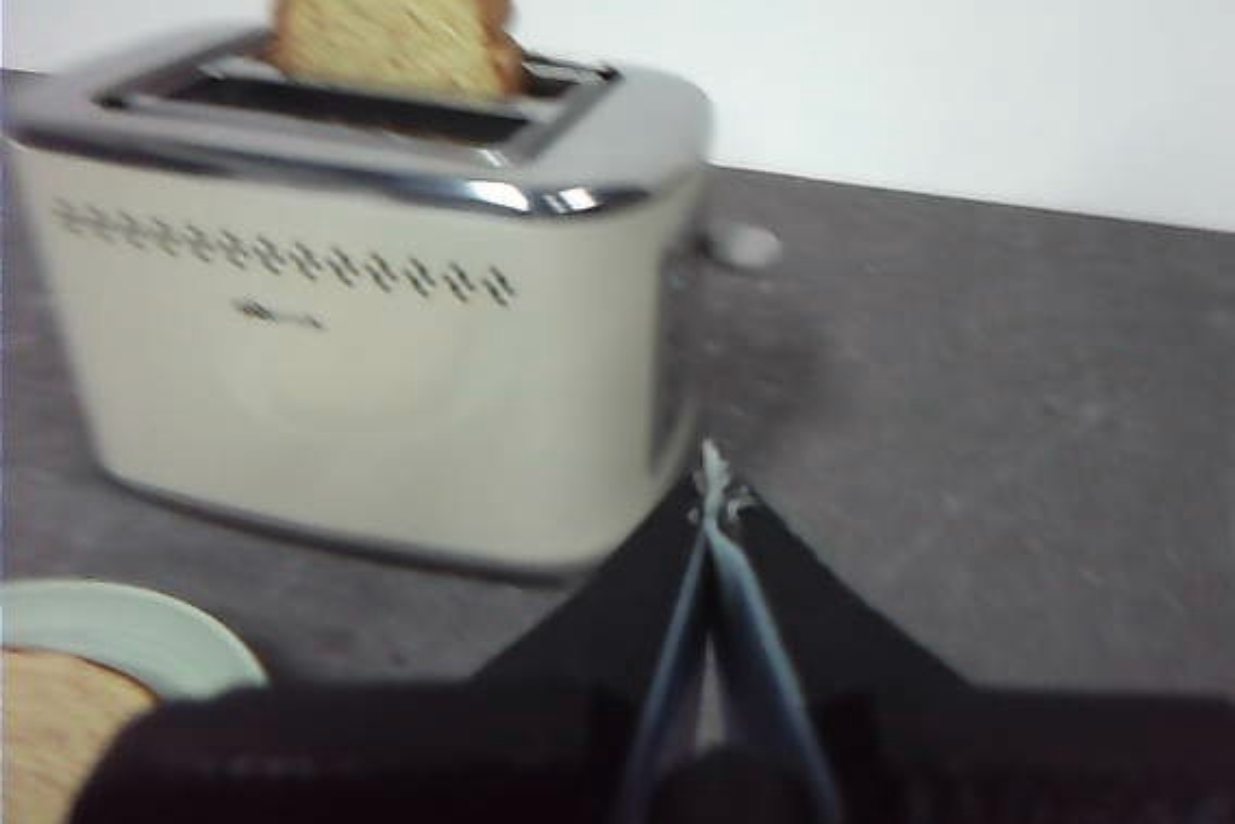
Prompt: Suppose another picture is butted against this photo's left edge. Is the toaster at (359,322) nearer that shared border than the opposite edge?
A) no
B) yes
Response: B) yes

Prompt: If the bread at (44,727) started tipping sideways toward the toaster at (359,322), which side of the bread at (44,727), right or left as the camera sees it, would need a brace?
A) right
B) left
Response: A) right

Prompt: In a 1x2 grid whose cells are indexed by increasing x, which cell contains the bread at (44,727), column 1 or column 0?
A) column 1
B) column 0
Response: B) column 0

